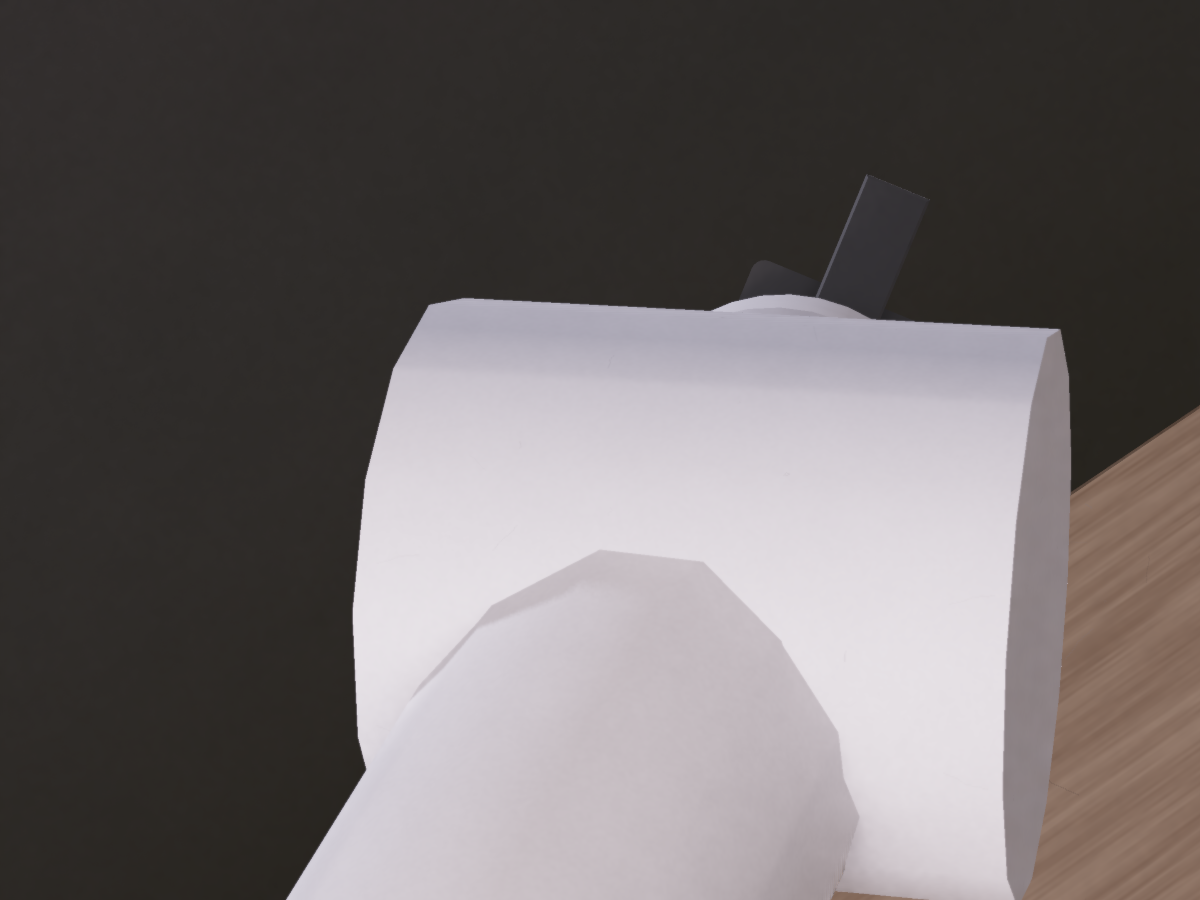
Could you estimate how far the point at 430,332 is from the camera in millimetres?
418

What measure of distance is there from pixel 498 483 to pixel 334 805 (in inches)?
38.72

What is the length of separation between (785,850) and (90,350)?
0.743m

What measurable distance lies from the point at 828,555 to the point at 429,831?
0.060 m

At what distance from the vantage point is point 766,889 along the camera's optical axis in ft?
1.225

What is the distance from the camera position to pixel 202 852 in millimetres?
1333

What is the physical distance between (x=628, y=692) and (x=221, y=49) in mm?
685

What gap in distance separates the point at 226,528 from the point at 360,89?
196mm

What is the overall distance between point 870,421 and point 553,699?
5.3cm

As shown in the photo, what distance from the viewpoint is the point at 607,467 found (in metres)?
0.397

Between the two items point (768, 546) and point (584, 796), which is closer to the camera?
point (584, 796)

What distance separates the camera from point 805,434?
395mm

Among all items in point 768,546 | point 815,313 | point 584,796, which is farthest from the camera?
point 815,313

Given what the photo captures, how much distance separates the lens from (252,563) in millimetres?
1222

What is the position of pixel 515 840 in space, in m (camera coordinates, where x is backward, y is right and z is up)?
(-0.360, -0.009, -0.043)

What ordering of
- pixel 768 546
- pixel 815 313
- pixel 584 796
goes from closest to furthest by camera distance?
pixel 584 796, pixel 768 546, pixel 815 313

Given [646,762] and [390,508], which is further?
[390,508]

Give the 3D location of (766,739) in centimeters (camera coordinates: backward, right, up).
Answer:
(-38.1, 1.9, -3.4)

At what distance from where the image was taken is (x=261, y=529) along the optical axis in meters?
1.211

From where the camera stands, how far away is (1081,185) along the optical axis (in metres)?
1.375

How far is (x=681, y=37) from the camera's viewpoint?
115.9 centimetres

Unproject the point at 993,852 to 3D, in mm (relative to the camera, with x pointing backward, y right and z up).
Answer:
(-396, 47, -48)

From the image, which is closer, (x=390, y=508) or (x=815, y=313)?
(x=390, y=508)
